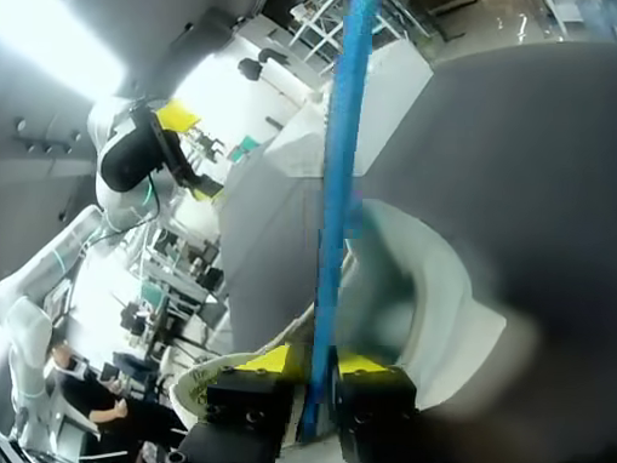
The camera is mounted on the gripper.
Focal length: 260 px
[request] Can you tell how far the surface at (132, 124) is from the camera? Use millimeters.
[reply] It's roughly 242 mm from the lens.
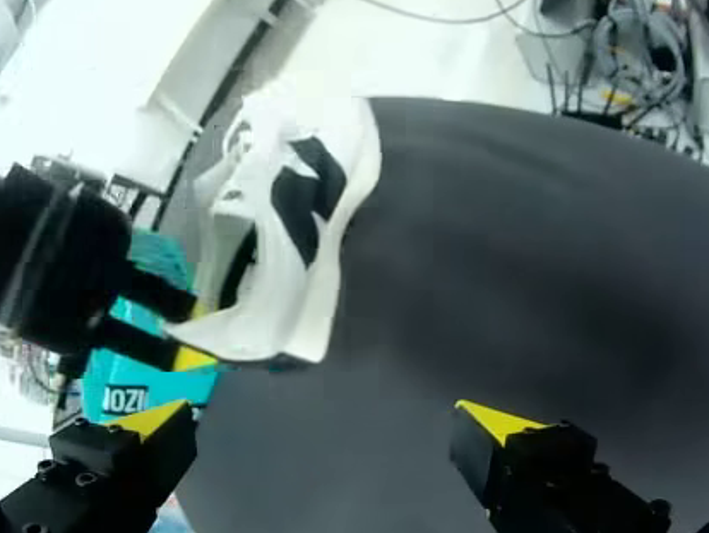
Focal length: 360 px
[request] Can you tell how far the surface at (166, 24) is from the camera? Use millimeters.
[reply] It's roughly 2166 mm from the lens.
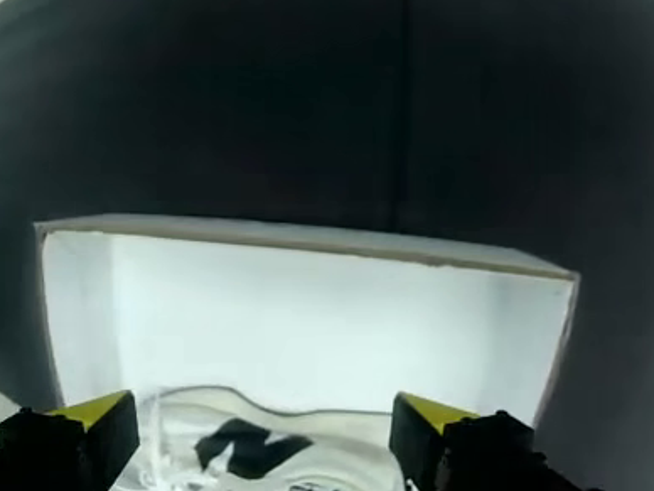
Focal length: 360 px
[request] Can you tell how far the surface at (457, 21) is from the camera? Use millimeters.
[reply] It's roughly 251 mm from the lens.
